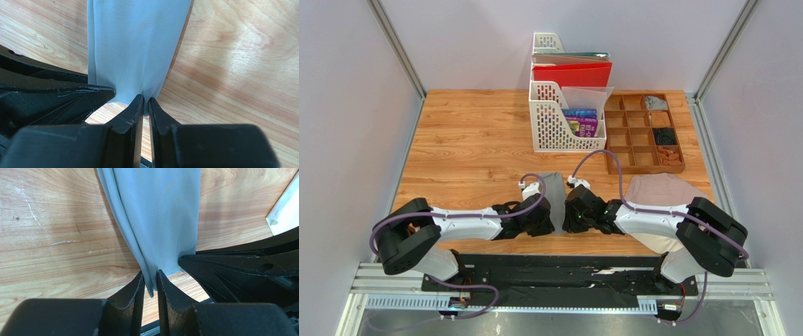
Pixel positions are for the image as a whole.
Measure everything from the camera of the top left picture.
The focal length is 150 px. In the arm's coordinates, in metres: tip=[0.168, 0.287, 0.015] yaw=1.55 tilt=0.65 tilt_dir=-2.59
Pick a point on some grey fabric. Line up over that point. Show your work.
Grey fabric: at (136, 49)
Where the gripper would land: (148, 98)
Offset right in the image ≈ -0.009 m
Offset up in the image ≈ 0.050 m
Image right, in the arm's axes = (cos(yaw), sin(yaw)) = (cos(1.55), sin(1.55)) = (0.021, 1.000)
Image up, in the arm's axes = (-sin(yaw), cos(yaw)) = (-1.000, 0.021)
Move = offset right × image right + offset up × image up = -0.009 × (0.021, 1.000) + 0.050 × (-1.000, 0.021) = (-0.050, -0.008) m
Target = tip + move = (0.168, 0.287) + (-0.050, -0.008) = (0.118, 0.279) m
Length of the move = √((-0.050)² + (-0.008)²) = 0.051 m
Lined up to begin with (within 0.02 m)? 0.051 ≥ 0.02, so no
